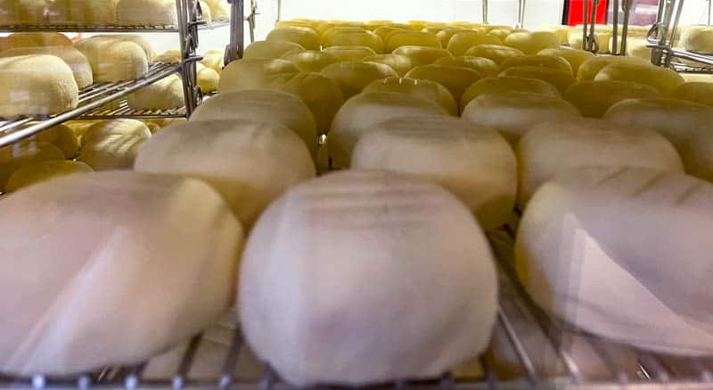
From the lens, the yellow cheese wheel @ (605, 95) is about 4.7ft away.
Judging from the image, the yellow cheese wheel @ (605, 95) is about 0.6ft long.
